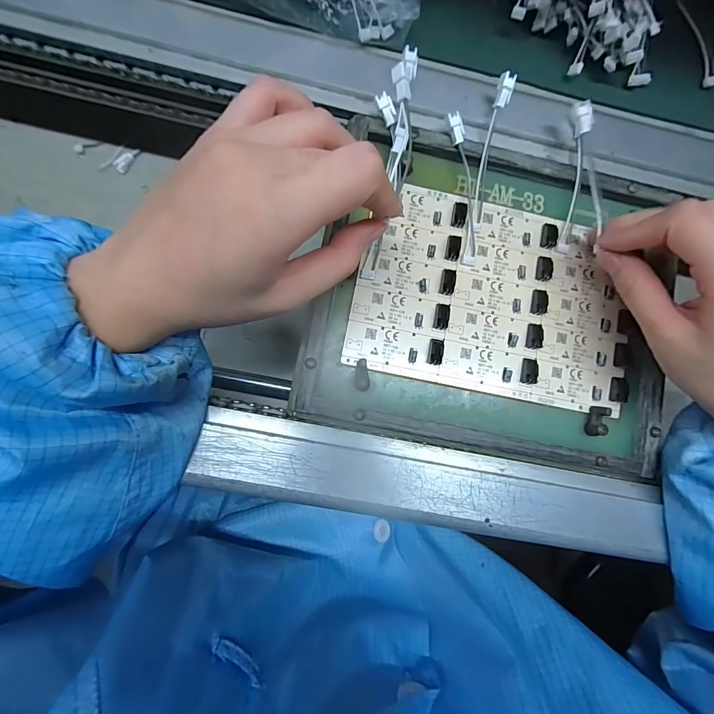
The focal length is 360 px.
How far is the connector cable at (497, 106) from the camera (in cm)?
24.6
